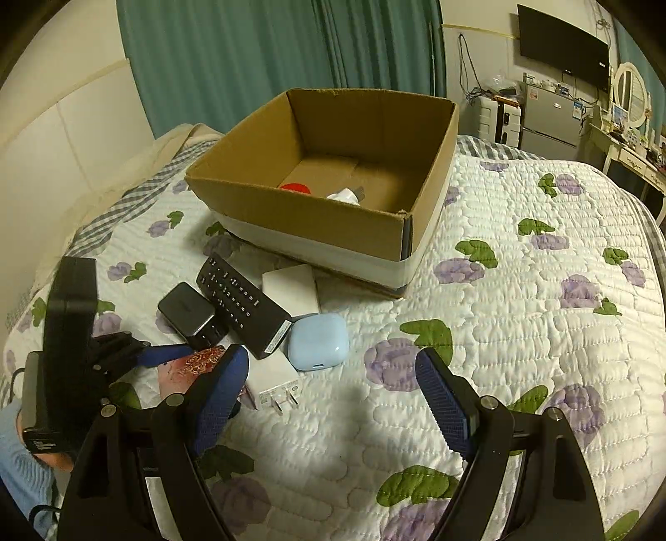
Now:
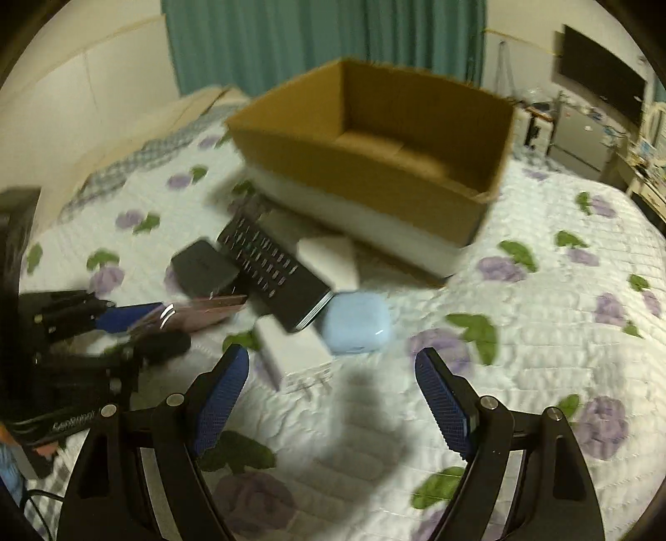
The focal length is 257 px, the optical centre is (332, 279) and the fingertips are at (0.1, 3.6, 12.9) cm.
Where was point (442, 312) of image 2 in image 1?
[399, 321]
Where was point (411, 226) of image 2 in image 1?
[351, 250]
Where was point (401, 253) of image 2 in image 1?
[352, 273]
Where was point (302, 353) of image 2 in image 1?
[272, 374]
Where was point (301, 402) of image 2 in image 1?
[274, 416]
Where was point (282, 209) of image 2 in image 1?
[249, 245]
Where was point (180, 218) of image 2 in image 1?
[163, 263]
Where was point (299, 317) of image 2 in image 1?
[265, 344]
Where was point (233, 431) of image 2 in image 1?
[222, 445]
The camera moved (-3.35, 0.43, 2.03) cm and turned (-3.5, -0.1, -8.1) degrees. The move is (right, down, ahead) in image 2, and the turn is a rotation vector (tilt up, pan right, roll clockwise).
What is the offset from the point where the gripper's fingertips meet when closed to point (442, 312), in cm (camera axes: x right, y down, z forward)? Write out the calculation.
Match in image 1: (399, 321)
Lens distortion: too large to triangulate
Estimated depth ≈ 17.9 cm
Right of the camera ≈ 8.2 cm
Down from the camera ≈ 2.5 cm
From the fingertips = (right, down, depth) - fingertips = (8.2, 2.5, 17.9) - (0.1, 3.6, 12.9) = (8.1, -1.1, 5.0) cm
Between the fingers? no
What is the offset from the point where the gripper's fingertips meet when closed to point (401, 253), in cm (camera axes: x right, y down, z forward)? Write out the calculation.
Match in image 1: (352, 273)
Lens distortion: small
With the camera's turn undone = (352, 273) rotated by (3.5, 0.1, 8.1) degrees = (354, 260)
Disparity in x = 354 - 401 = -47 px
Pixels from centre = 354 - 332 = 22 px
Depth = (focal length × move right - pixels from centre × move ahead) / disparity = (257 × (-3.35) - 22 × 2.03) / (-47) = (-860.95 - 44.66) / (-47) = -905.61 / (-47) = 19.3 cm
Right of the camera = (x - centre x) × depth / focal length = (401 - 332) × 19.3 / 257 = 5.2 cm
Down from the camera = (y - centre y) × depth / focal length = (253 - 279) × 19.3 / 257 = -2.0 cm
From the fingertips = (right, down, depth) - fingertips = (5.2, -2.0, 19.3) - (0.1, 3.6, 12.9) = (5.1, -5.6, 6.4) cm
Between the fingers? no
